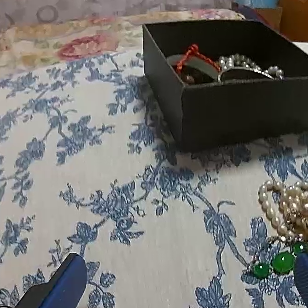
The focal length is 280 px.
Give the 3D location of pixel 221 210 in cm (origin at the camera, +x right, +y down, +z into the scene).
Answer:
(4.2, 3.5, 16.9)

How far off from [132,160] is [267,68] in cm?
17.7

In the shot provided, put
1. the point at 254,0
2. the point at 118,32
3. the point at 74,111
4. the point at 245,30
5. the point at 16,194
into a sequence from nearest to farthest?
the point at 16,194 → the point at 74,111 → the point at 245,30 → the point at 118,32 → the point at 254,0

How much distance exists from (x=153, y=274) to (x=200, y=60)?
0.196 meters

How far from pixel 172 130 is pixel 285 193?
0.095 metres

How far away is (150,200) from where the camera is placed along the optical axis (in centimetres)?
17.7

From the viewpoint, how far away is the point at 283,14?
1.677 metres

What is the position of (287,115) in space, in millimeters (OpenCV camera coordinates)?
(102, -31, 199)

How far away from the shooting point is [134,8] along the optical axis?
1.924m

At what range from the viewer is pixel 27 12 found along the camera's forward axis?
1.703 metres

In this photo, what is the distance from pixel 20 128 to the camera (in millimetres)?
239

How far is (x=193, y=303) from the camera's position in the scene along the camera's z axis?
128 mm

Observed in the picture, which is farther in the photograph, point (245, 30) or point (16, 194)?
point (245, 30)

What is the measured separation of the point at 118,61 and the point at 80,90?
0.223 ft

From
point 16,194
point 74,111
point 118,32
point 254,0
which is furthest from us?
point 254,0

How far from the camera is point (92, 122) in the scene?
23.7cm

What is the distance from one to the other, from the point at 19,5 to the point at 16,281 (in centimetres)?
209.6

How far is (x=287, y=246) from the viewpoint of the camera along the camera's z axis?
14.7 centimetres

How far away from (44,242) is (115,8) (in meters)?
2.086

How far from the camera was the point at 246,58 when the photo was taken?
0.961 feet

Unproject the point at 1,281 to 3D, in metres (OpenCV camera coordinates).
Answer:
(-0.095, 0.073, 0.138)

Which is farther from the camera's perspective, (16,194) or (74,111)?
(74,111)

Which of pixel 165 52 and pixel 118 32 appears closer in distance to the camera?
pixel 165 52
